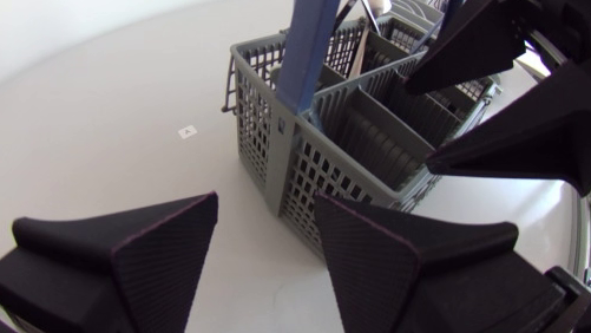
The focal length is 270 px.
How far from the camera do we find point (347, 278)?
7.8 centimetres

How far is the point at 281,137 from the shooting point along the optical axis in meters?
0.154

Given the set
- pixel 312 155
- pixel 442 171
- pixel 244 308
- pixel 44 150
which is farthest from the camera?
pixel 44 150

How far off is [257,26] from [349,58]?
285 mm

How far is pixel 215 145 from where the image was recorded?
0.266m

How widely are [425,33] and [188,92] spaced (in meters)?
0.300

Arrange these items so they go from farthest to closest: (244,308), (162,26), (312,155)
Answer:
(162,26)
(244,308)
(312,155)

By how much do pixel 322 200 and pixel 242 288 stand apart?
124 mm

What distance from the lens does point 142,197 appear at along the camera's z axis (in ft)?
0.704

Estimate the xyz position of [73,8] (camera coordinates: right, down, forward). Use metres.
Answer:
(-0.429, -0.294, 0.316)

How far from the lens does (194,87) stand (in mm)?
319

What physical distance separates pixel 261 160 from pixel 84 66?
1.240 feet

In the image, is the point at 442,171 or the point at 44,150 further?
the point at 44,150

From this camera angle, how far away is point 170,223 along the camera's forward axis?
0.067 metres

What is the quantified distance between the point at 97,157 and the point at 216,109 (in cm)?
15.1

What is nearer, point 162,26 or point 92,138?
point 92,138

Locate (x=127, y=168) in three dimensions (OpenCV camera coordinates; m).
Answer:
(-0.165, 0.007, 0.230)

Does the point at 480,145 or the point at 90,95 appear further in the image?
the point at 90,95

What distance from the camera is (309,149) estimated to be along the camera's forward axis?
14.8cm

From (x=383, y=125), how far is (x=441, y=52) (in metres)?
0.064

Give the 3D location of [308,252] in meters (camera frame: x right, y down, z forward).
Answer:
(0.012, 0.070, 0.212)

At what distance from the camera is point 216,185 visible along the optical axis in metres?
0.237

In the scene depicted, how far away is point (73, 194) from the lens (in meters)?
0.197
